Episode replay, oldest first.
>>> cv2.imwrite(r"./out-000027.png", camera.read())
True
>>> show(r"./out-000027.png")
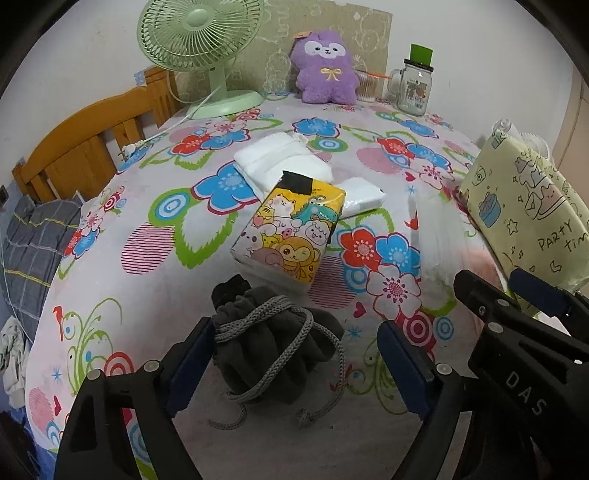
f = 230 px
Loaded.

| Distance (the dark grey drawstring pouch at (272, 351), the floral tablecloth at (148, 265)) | 5.1 inches |
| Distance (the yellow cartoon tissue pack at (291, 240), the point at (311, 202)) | 1.2 inches |
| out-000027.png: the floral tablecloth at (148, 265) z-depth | 6.0 inches |
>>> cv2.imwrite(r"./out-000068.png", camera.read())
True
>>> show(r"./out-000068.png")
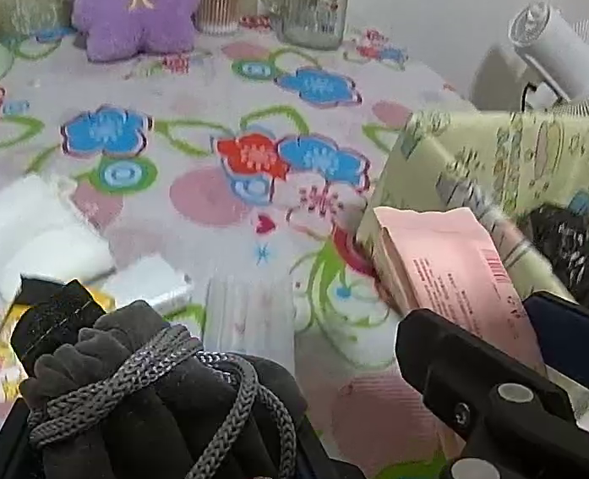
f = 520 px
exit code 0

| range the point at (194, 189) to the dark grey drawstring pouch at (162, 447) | 11.1 inches |
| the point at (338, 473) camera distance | 3.4 inches |
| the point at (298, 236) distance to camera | 13.1 inches |
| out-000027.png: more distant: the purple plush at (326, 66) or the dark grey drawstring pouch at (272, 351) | the purple plush |
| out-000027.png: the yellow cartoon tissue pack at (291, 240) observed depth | 5.1 inches |
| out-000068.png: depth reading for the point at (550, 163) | 13.0 inches |
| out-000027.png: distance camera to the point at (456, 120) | 20.4 inches |
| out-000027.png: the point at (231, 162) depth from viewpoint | 9.3 inches |
